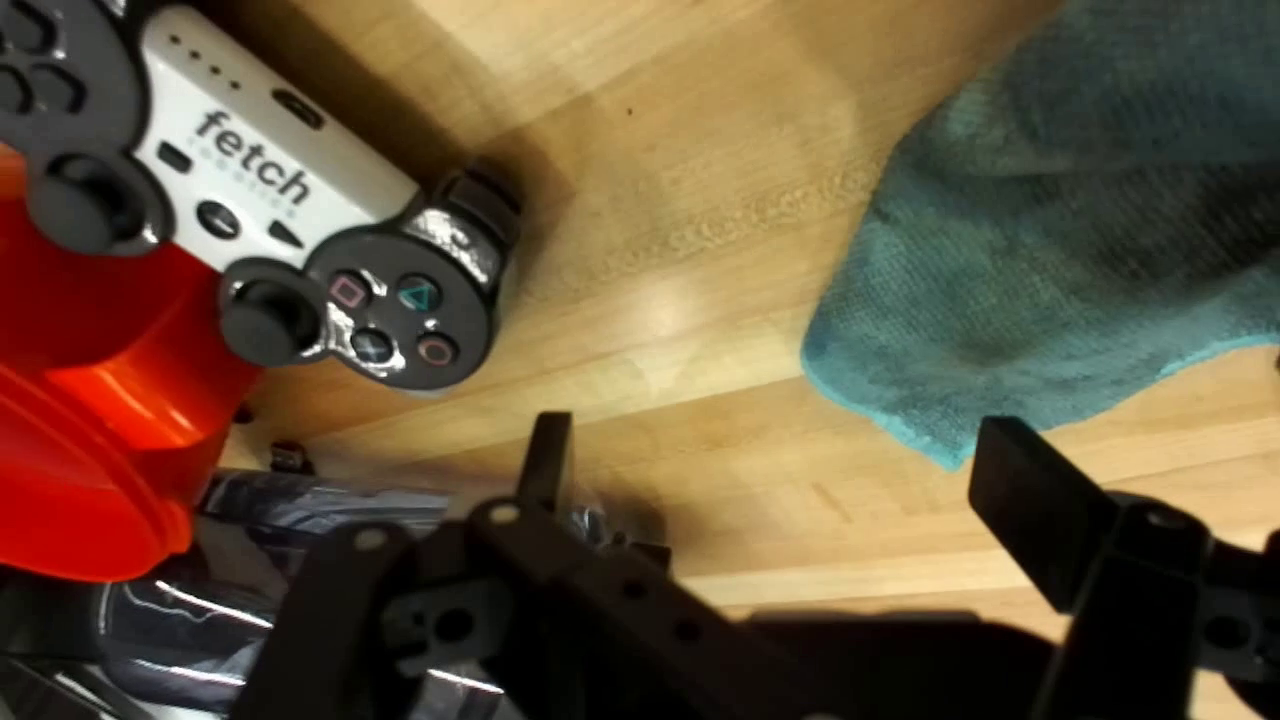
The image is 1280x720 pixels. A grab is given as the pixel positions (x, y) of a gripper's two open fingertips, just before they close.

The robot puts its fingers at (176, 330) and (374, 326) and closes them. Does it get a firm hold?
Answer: No

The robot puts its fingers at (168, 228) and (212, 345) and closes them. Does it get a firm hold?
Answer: No

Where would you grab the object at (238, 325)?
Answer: [[191, 265], [341, 371]]

